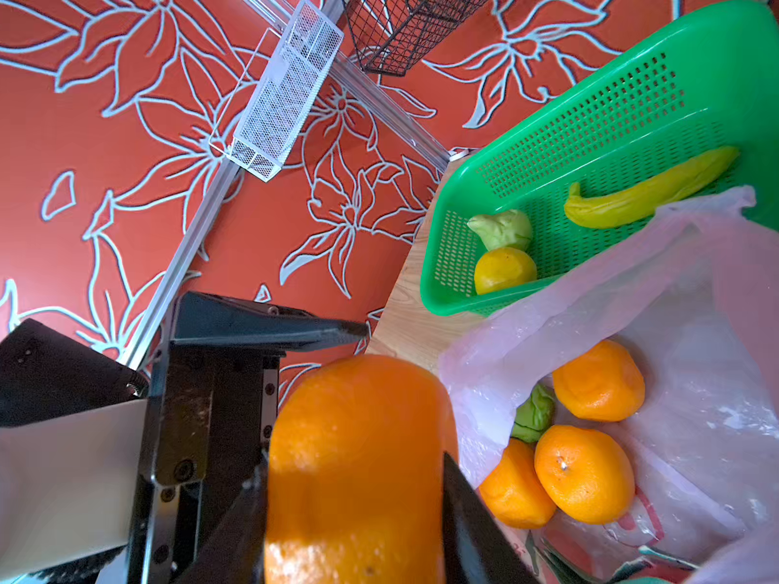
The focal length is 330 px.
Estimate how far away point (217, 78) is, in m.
0.623
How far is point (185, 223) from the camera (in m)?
0.620
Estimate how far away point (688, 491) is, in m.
0.258
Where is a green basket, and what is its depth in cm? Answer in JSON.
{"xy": [634, 96], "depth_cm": 38.4}
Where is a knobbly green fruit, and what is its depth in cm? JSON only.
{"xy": [503, 228], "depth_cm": 46.3}
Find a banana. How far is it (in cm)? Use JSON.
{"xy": [650, 190], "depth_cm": 34.6}
